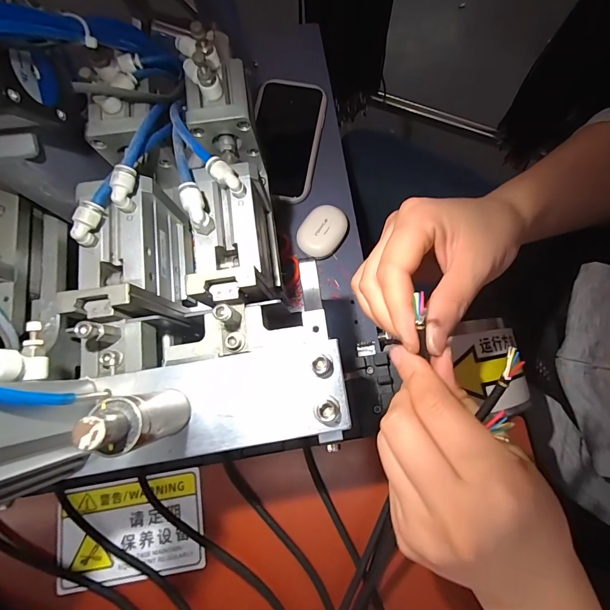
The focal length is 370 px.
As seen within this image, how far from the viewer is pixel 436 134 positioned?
32.52 inches

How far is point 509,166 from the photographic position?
2.590 ft

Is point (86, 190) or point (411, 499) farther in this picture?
point (86, 190)

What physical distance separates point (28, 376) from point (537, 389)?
35.4 cm

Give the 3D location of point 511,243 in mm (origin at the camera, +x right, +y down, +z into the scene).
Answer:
(116, -34, 194)

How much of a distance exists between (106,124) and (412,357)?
0.260 m

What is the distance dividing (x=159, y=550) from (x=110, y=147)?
27.1 centimetres

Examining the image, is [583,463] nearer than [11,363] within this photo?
No

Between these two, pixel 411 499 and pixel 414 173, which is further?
pixel 414 173

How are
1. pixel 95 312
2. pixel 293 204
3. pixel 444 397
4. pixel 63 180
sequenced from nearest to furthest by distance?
pixel 444 397
pixel 95 312
pixel 63 180
pixel 293 204

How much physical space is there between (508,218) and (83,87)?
10.69 inches

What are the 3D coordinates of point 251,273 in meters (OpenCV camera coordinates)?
(-0.030, -0.018, 0.210)

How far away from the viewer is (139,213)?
0.244m

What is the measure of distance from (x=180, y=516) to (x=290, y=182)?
1.954 ft

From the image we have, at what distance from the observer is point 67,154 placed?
25.7 centimetres

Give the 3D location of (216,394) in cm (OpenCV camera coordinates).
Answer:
(-3.9, 4.0, 17.4)

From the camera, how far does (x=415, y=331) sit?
6.93 inches

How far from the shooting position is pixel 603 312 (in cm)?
26.4

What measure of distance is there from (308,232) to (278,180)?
35.6 cm

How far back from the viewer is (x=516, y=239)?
19.7 cm

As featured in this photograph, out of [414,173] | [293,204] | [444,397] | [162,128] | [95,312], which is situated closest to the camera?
[444,397]

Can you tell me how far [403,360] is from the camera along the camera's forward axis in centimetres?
18.3

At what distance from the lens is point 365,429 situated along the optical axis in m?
0.240
